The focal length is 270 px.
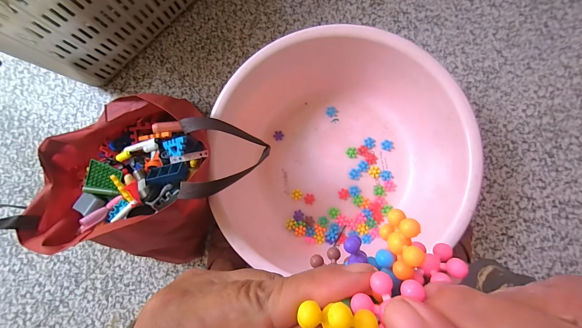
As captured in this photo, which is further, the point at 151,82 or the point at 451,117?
the point at 151,82

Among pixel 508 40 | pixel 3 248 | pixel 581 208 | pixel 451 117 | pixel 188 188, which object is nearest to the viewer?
pixel 188 188

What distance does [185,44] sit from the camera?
74.4cm

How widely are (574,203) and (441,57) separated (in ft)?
1.450

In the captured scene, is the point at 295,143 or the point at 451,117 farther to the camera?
the point at 295,143

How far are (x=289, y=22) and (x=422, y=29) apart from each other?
1.125 feet

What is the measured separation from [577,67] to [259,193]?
809mm

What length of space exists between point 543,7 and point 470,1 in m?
0.173

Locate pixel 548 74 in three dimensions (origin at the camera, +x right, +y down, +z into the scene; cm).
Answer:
(61.2, -21.2, 63.0)

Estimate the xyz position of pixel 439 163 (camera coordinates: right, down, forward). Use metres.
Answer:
(0.303, 0.000, 0.540)

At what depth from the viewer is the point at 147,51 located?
762 millimetres

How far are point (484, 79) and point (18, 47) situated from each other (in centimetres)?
103.7

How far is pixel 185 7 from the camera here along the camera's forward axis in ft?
2.427

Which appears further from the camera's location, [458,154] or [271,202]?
[271,202]

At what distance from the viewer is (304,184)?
0.655 meters

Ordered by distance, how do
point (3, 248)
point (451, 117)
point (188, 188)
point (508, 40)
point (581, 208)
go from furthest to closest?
1. point (3, 248)
2. point (508, 40)
3. point (581, 208)
4. point (451, 117)
5. point (188, 188)

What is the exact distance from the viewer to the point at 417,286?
8.9 cm

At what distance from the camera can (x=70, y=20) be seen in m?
0.550

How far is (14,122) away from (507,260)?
136.3 cm

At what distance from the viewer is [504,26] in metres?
0.656

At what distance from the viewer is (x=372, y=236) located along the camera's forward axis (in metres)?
0.604

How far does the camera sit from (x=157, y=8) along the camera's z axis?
2.202 feet

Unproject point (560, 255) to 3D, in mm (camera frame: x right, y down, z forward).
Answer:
(589, 199, 581)
